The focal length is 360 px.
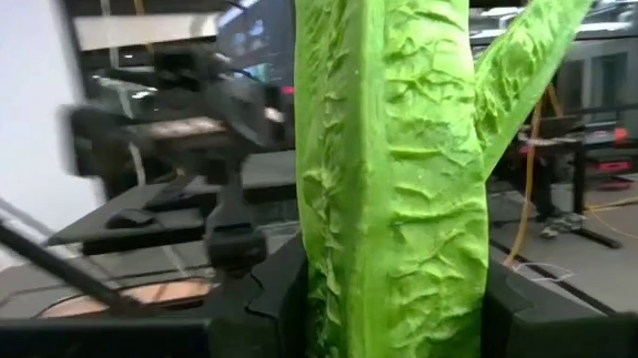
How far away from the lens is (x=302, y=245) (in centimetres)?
9.0

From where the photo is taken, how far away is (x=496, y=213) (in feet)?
10.191

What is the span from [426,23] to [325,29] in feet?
0.075

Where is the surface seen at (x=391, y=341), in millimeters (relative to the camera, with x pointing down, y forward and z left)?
(31, 67, -14)

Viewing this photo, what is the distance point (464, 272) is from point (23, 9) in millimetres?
3644

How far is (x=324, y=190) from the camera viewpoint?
3.13 inches

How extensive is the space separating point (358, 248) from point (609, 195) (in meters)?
4.296

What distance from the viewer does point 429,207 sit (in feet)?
0.227

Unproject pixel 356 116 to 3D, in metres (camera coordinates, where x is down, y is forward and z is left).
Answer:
(-0.012, 0.071, -0.008)

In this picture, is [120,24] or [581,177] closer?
[581,177]

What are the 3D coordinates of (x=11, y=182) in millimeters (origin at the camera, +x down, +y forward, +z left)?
(24, 2640, 2166)

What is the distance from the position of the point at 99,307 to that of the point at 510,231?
289.8 cm

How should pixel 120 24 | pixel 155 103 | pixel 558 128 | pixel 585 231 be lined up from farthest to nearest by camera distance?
pixel 120 24, pixel 585 231, pixel 558 128, pixel 155 103

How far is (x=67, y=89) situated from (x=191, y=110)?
341.0 cm

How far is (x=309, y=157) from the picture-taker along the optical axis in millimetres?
86

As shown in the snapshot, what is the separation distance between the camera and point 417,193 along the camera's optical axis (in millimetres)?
69

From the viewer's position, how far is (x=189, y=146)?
31.6 centimetres

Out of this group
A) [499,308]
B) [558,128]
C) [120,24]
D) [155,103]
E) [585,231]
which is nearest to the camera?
[499,308]

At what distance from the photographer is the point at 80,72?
10.289 feet

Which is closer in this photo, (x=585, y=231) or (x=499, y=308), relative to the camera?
(x=499, y=308)

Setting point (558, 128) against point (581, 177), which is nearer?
point (558, 128)

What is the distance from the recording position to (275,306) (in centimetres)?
6.1

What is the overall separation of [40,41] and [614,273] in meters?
4.283
